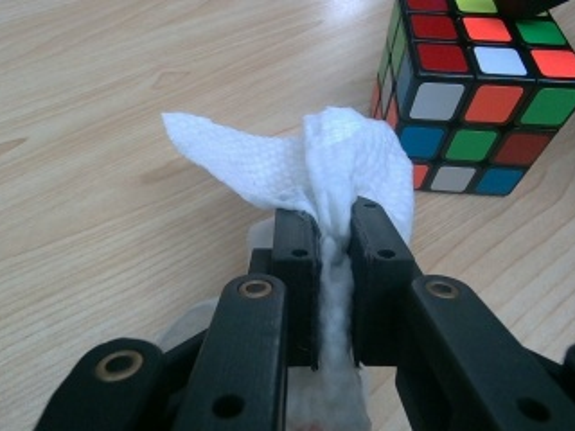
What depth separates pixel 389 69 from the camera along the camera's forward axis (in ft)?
0.493

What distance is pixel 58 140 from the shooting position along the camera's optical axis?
0.584 ft

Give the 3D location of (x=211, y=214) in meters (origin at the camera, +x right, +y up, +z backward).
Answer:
(-0.031, 0.000, -0.157)

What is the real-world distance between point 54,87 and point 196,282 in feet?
0.456

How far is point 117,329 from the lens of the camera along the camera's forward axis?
129mm

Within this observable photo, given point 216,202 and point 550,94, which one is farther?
point 216,202

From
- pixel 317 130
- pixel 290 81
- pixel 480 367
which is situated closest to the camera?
pixel 480 367

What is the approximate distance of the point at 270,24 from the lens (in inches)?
9.31

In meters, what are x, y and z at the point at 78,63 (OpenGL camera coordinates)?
(-0.114, 0.082, -0.211)

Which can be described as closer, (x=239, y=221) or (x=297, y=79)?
(x=239, y=221)

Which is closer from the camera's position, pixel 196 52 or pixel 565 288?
pixel 565 288

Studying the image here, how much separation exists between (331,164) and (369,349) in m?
0.047

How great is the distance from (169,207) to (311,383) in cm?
10.0

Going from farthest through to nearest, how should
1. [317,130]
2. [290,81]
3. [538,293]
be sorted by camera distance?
1. [290,81]
2. [538,293]
3. [317,130]

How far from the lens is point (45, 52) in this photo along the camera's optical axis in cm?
21.6

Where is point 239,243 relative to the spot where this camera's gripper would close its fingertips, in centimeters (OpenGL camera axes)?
(-2.8, -0.3, -3.6)

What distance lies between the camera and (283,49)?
22.2 cm

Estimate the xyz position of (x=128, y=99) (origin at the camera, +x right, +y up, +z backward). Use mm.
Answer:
(-80, 58, -195)

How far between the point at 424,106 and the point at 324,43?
0.423 ft

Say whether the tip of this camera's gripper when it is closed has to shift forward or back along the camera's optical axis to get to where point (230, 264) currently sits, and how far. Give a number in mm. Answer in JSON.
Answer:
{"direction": "forward", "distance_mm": 31}

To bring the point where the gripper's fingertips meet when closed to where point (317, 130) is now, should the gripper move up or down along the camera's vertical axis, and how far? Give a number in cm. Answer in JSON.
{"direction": "up", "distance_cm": 3.2}

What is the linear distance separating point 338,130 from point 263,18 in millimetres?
163

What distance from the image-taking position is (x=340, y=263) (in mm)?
92

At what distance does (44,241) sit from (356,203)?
0.122m

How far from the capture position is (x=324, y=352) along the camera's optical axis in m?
0.084

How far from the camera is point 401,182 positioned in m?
0.114

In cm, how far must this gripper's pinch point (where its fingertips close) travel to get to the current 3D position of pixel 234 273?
4.3
